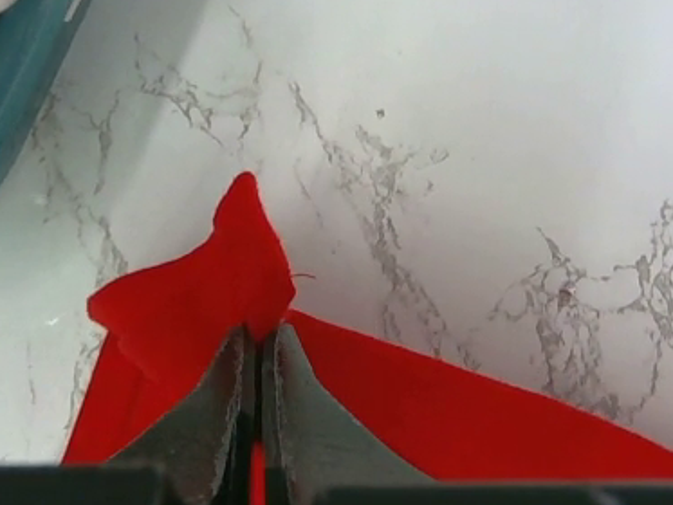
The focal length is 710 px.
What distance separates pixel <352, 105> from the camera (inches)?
approx. 10.0 in
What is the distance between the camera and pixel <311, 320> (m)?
approx. 0.233 m
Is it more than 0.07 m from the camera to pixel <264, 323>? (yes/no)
yes
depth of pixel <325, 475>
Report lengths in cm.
approx. 7.5 cm
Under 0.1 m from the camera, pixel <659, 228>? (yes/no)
no
